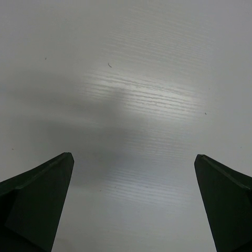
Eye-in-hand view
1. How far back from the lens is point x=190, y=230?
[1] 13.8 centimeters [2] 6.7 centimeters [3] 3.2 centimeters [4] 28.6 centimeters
4
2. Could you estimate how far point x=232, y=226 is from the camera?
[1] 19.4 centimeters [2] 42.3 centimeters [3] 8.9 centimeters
3
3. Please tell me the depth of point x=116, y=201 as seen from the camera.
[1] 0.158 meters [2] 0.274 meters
2
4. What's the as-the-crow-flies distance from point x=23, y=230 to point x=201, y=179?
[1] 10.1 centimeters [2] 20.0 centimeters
1
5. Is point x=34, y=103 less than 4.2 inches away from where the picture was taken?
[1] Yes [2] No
2
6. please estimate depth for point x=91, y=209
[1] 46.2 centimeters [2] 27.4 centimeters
2
